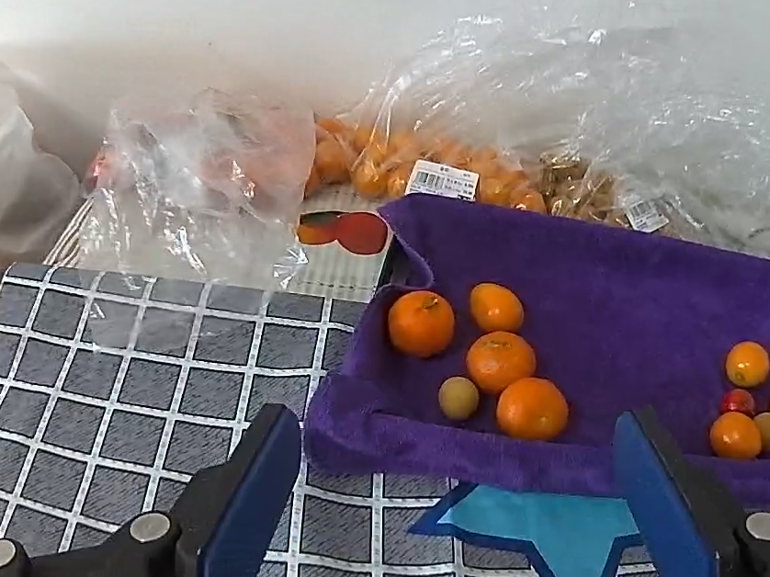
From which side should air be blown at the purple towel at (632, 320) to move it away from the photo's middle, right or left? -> Left.
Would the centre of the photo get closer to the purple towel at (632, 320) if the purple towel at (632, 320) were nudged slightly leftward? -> Yes.
